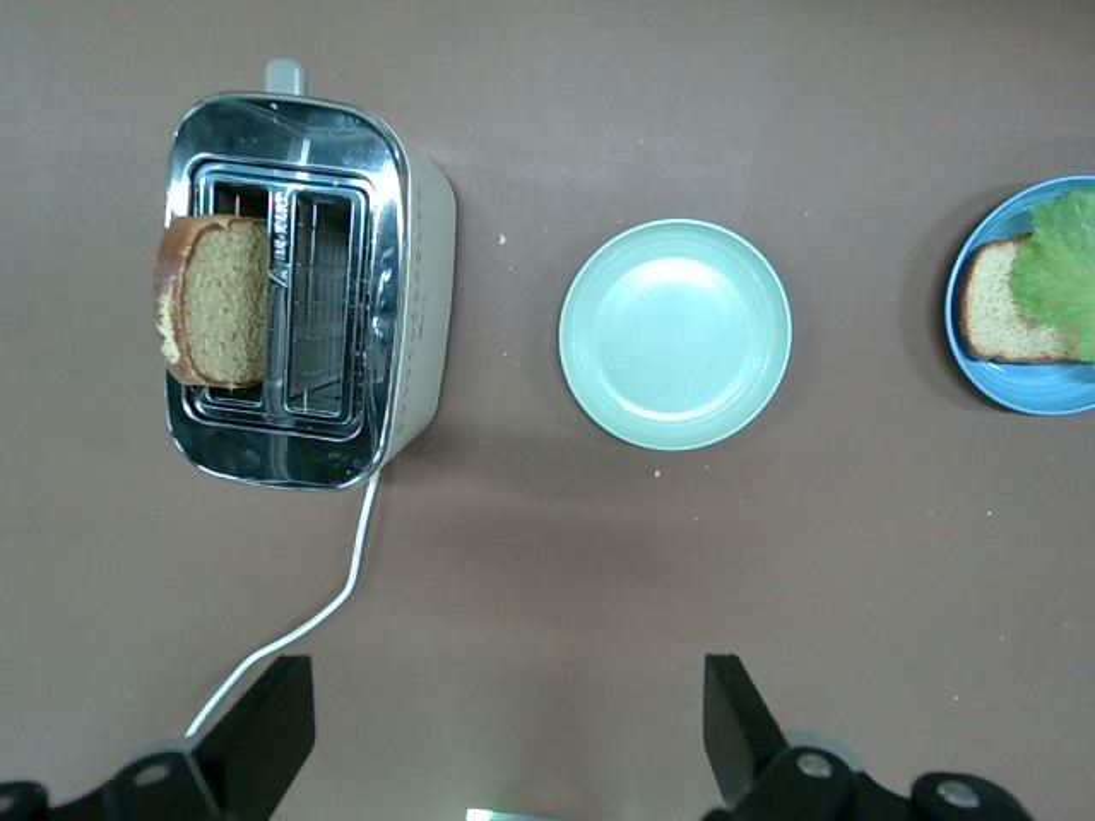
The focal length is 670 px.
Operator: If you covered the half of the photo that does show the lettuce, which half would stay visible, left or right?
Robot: left
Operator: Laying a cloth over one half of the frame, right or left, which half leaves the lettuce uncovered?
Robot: left
